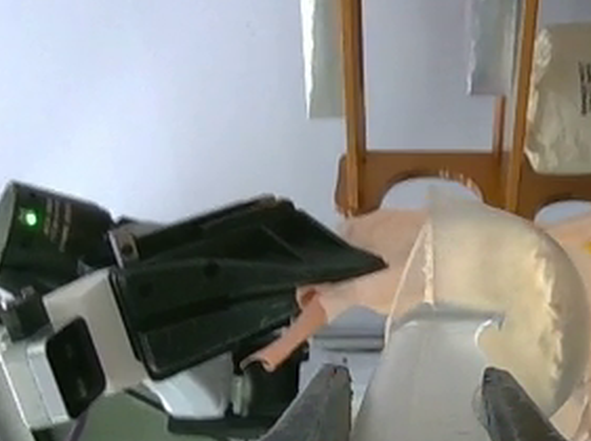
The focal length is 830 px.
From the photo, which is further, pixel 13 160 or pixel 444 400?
pixel 13 160

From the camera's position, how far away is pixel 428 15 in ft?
2.809

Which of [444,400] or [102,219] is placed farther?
[102,219]

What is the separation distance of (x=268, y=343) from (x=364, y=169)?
1.189 ft

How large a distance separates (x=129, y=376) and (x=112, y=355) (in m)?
0.013

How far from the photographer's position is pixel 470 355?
0.151 m

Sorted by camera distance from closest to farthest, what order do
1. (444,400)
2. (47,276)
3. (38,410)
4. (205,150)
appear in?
(444,400)
(38,410)
(47,276)
(205,150)

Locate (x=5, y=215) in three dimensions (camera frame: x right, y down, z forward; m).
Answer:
(-0.153, -0.002, 0.474)

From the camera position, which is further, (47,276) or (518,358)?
(47,276)

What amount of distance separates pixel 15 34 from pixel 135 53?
12.6cm

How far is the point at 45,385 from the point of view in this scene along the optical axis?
39.4 cm

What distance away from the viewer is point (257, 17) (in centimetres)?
88.5

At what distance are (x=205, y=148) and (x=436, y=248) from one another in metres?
0.824

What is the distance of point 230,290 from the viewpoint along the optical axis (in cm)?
41.1

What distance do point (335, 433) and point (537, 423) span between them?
0.029m

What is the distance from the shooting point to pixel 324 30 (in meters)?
0.676

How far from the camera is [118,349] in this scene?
0.423m

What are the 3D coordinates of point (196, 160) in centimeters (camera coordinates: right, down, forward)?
(-11.2, -6.9, 100.4)

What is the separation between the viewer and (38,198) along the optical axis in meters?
0.474

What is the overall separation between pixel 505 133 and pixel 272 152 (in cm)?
34.1

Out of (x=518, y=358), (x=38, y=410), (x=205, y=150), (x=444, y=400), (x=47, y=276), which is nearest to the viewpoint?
(x=444, y=400)

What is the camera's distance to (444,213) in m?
0.192

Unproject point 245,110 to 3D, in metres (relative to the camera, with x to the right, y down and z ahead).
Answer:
(-0.053, -0.122, 0.953)
